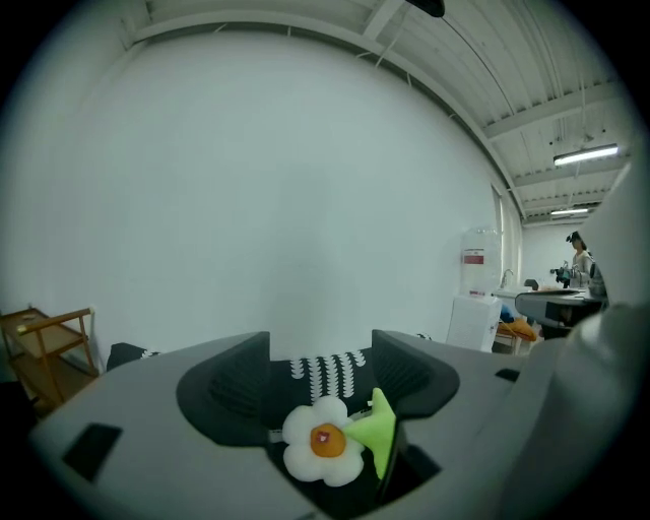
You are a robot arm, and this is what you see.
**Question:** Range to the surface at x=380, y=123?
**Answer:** about 27.7 inches

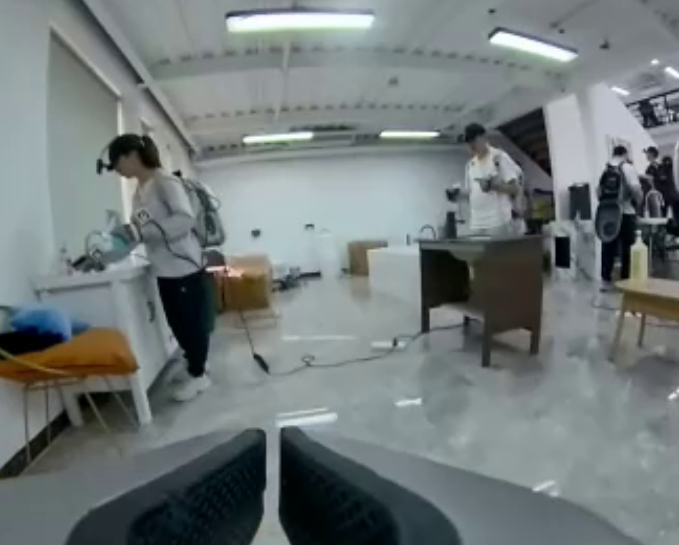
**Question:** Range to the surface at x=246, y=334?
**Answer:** about 120.1 inches

